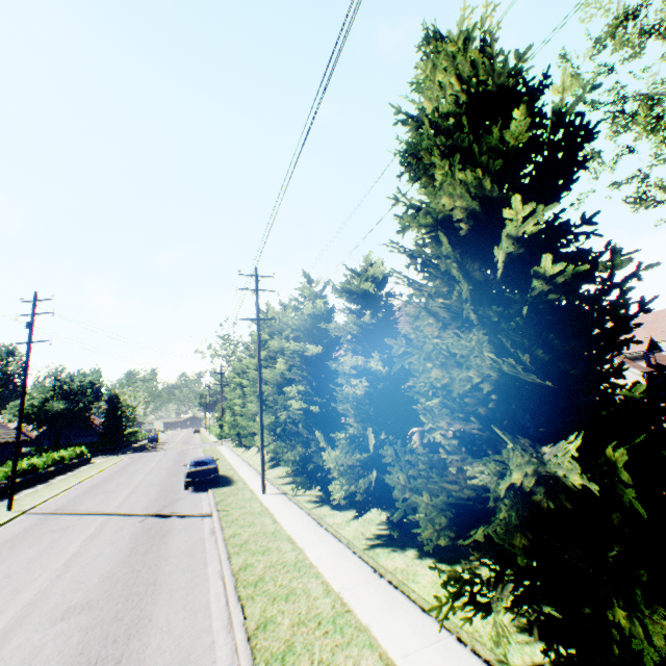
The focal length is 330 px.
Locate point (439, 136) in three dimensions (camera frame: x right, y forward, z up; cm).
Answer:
(207, 646, 381)

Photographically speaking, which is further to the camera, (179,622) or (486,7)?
(486,7)

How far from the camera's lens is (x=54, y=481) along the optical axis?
2647cm

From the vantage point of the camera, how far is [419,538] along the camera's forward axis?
6316 mm

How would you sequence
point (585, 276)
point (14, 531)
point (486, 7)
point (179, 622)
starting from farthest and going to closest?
point (14, 531), point (486, 7), point (179, 622), point (585, 276)

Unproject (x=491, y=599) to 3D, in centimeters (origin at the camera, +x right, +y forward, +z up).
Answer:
(226, 475, -380)

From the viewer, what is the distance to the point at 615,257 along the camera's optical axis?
15.0ft

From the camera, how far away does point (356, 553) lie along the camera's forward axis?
890cm

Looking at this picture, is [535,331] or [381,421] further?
[381,421]

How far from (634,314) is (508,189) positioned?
2802 millimetres

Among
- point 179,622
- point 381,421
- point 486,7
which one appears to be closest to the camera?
point 179,622

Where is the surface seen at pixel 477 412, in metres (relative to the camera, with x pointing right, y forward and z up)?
(2.78, 6.43, -1.54)

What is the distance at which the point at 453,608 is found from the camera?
504 centimetres

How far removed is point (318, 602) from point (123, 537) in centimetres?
916

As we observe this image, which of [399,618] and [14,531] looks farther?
[14,531]

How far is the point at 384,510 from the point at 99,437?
204 ft

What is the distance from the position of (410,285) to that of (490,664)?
6272mm

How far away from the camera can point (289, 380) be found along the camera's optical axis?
2138cm

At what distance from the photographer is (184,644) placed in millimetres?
5988

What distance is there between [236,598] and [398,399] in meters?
6.32

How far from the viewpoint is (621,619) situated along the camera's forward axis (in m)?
3.71

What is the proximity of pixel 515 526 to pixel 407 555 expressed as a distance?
407 cm

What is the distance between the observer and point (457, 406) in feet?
20.5
